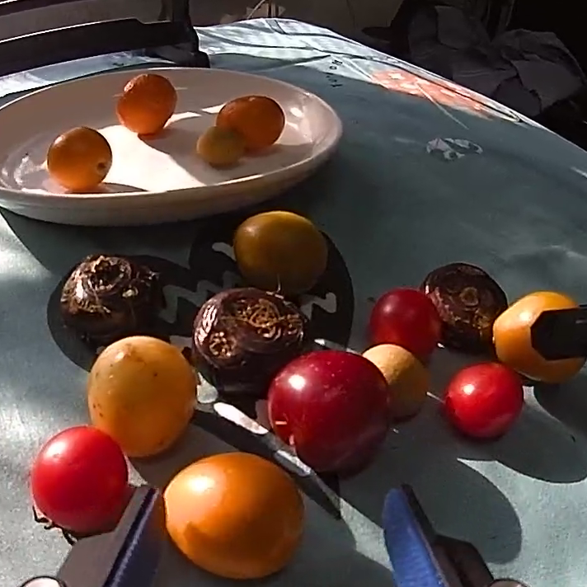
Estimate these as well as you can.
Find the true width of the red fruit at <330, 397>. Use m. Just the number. 0.038
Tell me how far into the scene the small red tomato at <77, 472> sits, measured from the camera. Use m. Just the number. 0.136
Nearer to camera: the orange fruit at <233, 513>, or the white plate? orange fruit
